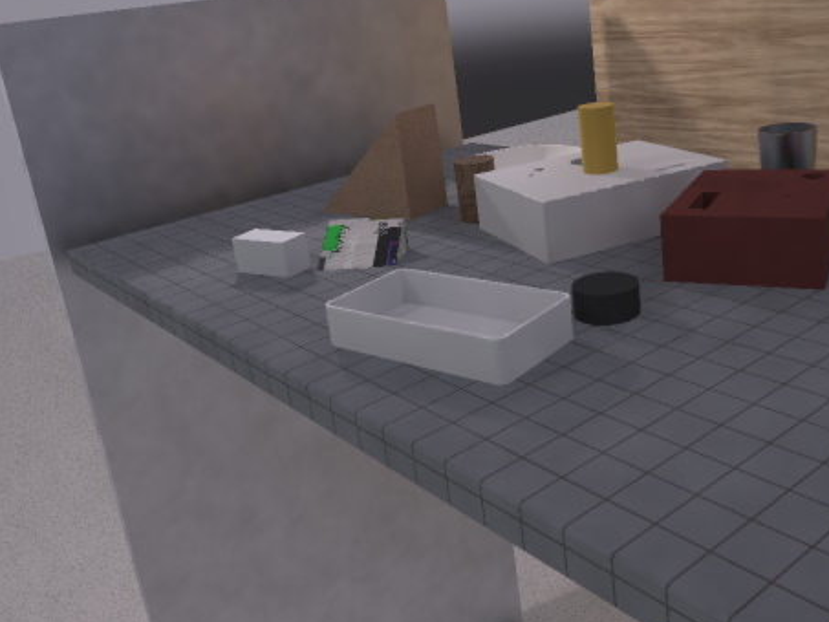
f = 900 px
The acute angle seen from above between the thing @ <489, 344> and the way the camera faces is 45°.
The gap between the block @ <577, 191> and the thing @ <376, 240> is 8.0 cm.
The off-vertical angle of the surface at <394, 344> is 0°.
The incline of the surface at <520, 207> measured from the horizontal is 90°.
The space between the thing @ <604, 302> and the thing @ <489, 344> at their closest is 2.0 cm.
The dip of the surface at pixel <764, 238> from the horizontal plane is 90°.
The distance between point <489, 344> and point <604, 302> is 11.1 cm.
